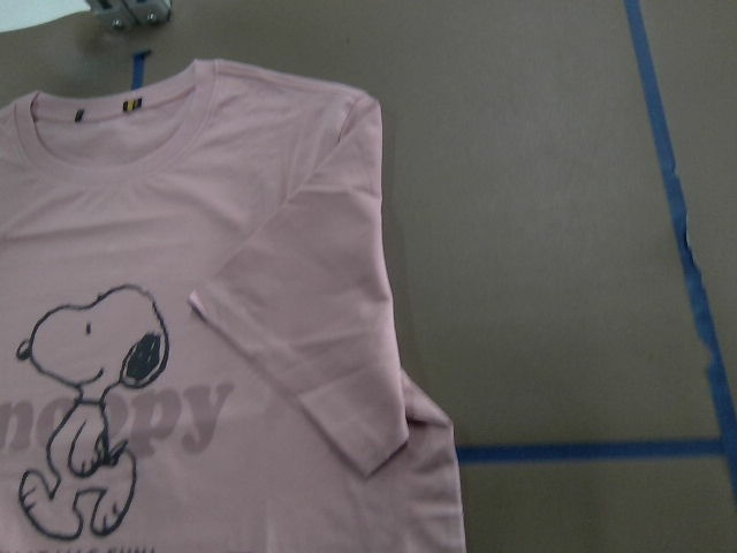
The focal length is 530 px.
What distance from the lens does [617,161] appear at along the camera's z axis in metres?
0.355

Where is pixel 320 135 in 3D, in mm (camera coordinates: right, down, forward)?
(-37, -106, 404)

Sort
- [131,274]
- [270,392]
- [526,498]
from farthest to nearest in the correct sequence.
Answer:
1. [131,274]
2. [270,392]
3. [526,498]

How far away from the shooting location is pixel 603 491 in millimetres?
296

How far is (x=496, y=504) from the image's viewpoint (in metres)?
0.304

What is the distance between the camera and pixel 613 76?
0.376m

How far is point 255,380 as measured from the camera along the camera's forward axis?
1.160 ft

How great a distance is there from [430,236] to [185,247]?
18.1 cm

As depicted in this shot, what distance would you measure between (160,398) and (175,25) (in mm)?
323

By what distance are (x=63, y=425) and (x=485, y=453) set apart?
286 mm

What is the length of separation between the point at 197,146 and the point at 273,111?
0.220 feet

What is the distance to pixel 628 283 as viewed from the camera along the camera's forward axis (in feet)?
1.080

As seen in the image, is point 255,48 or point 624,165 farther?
point 255,48

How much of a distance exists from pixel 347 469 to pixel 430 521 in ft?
0.186

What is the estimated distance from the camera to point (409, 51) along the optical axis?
41.5 cm

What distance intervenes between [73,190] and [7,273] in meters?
0.082

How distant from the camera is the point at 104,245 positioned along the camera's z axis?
0.410 meters

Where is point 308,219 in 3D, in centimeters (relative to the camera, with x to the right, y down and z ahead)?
(-4.5, -4.0, 38.4)

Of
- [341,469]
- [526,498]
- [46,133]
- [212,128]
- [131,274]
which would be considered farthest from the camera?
[46,133]

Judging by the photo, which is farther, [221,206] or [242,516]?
[221,206]

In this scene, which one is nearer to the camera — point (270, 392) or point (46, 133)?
point (270, 392)

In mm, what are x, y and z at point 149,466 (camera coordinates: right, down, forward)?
(-145, 125, 348)

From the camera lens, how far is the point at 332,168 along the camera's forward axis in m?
0.394
